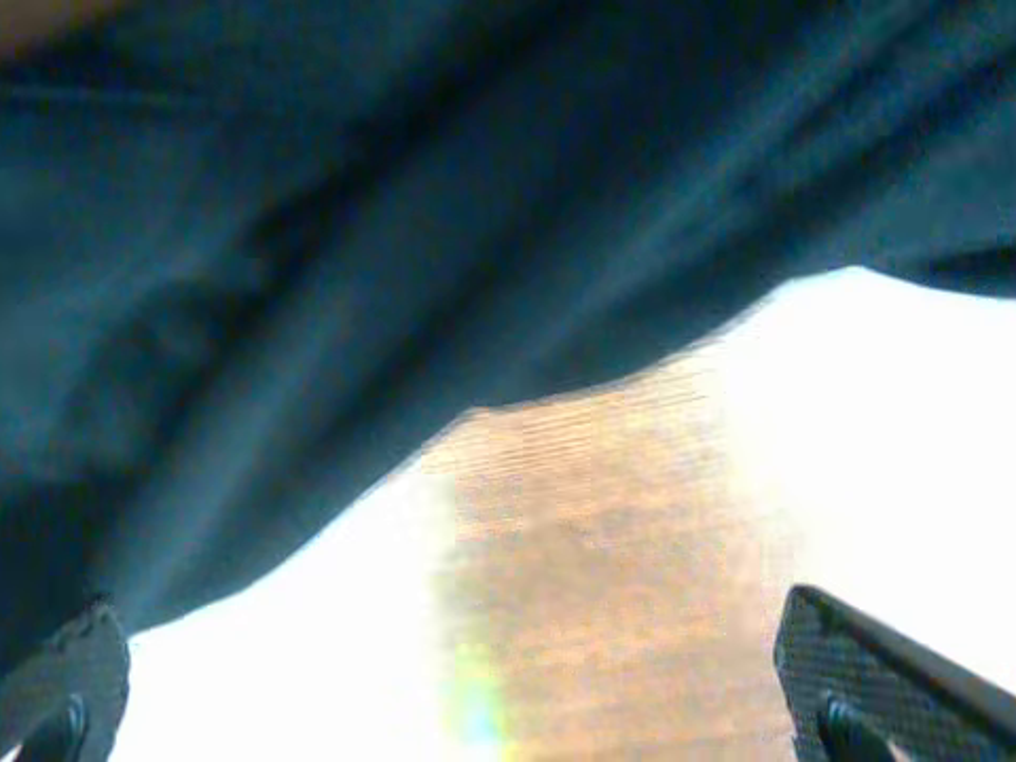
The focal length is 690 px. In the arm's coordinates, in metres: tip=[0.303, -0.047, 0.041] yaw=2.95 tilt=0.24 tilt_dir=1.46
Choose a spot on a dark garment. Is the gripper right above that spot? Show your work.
Dark garment: at (174, 263)
Where the gripper would land: (448, 390)
Error right in the image ~ -0.046 m
Error up in the image ~ 0.028 m
Image right, in the arm's axes = (cos(yaw), sin(yaw)) = (cos(2.95), sin(2.95)) = (-0.982, 0.190)
Image up, in the arm's axes = (-sin(yaw), cos(yaw)) = (-0.190, -0.982)
Move = error right * image right + error up * image up = -0.046 * (-0.982, 0.190) + 0.028 * (-0.190, -0.982) = (0.040, -0.036) m
Goal = tip + move = (0.303, -0.047) + (0.040, -0.036) = (0.343, -0.083) m
Distance to move = sqrt(0.040**2 + (-0.036)**2) = 0.054 m
Lined up (within 0.02 m)? 0.054 >= 0.02, so no
